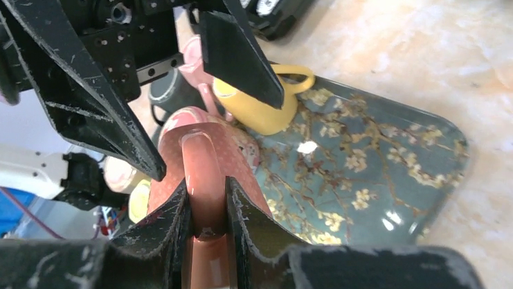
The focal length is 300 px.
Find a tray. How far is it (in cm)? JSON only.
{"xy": [410, 145], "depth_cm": 31.4}
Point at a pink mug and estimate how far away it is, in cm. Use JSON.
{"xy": [239, 163], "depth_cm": 16.8}
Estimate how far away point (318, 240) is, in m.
0.35
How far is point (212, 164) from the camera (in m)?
0.12
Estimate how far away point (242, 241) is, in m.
0.07
